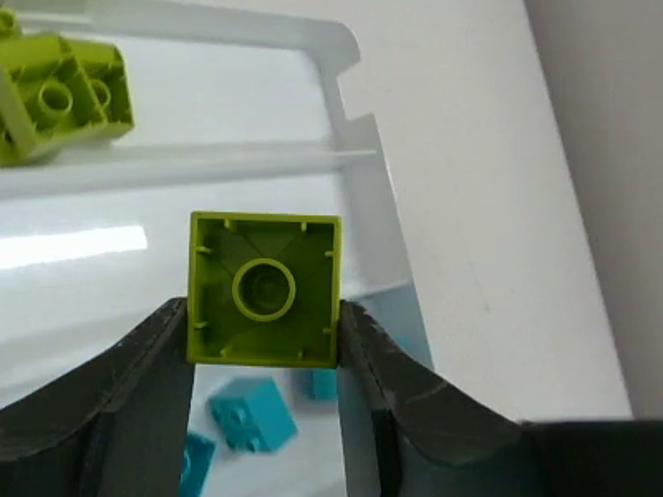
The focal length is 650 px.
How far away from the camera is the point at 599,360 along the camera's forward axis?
23.13 inches

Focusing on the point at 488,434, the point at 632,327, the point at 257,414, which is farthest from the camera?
the point at 632,327

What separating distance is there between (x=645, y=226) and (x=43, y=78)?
546 millimetres

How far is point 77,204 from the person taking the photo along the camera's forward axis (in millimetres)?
291

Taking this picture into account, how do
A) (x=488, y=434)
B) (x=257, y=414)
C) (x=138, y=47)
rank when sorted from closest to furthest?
(x=488, y=434), (x=257, y=414), (x=138, y=47)

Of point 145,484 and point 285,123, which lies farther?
point 285,123

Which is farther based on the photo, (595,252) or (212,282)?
(595,252)

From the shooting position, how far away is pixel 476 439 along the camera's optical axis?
0.239 ft

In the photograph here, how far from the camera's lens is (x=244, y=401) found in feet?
0.975

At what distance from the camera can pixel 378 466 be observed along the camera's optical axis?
0.080 m

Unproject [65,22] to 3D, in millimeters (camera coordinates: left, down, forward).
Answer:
(125, -106, 296)

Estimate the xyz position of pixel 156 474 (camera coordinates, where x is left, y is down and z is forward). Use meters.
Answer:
(0.028, 0.036, 0.102)

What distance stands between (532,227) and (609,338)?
0.145 m

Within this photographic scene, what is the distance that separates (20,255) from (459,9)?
0.416 m

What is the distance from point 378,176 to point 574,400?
288mm

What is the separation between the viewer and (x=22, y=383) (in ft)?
0.855

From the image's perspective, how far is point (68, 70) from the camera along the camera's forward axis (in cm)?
25.3

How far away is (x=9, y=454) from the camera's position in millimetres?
61

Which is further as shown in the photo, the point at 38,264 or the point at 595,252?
the point at 595,252

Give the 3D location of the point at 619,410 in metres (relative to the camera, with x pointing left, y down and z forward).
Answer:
(-0.260, 0.146, 0.597)

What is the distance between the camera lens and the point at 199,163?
1.095 feet

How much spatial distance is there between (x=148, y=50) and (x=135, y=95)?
0.028 meters

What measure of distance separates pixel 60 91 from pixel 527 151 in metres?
0.427
